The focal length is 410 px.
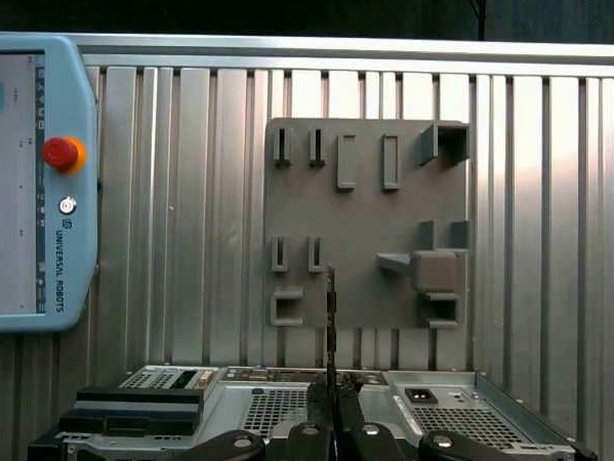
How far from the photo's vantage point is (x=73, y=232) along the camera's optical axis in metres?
0.390

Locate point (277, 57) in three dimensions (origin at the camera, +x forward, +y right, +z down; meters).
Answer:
(0.430, -0.032, -0.183)

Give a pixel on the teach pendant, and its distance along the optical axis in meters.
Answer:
[30,184], 0.393 meters

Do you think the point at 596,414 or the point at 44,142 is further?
the point at 596,414

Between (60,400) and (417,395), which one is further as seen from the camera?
(60,400)

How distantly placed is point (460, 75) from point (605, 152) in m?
0.176

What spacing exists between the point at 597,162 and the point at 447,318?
239 millimetres

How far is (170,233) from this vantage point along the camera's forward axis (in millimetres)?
424

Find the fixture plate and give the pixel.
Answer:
[368,227]

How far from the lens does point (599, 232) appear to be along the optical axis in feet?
1.406

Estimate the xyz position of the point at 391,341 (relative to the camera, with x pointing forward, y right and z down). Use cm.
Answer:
(42.3, 8.8, 11.6)

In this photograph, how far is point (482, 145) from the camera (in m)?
0.429

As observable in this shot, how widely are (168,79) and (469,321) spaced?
1.337 feet

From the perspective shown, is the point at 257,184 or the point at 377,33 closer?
the point at 257,184

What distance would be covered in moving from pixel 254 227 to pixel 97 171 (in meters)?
0.165

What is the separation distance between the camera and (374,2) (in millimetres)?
1236

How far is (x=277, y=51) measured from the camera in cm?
43.3

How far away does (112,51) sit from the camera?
431mm

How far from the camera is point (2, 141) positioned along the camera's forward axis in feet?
1.296
